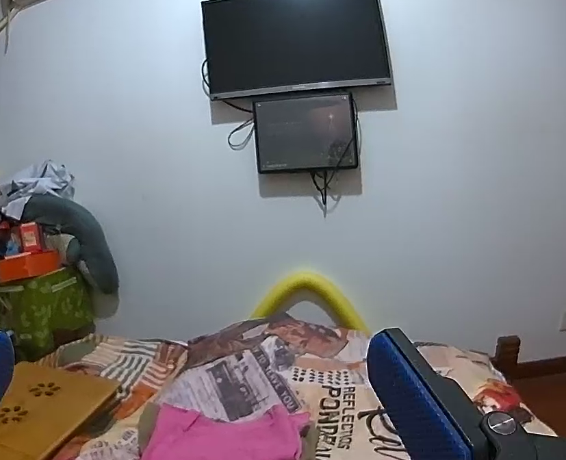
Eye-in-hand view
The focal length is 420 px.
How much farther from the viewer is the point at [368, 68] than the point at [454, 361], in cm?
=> ~73 centimetres
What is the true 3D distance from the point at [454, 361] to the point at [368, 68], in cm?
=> ~114 centimetres
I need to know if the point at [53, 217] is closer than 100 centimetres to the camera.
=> no
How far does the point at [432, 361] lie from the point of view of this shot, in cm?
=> ~81 centimetres
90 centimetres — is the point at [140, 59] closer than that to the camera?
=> no
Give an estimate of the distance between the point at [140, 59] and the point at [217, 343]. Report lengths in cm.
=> ~135 centimetres
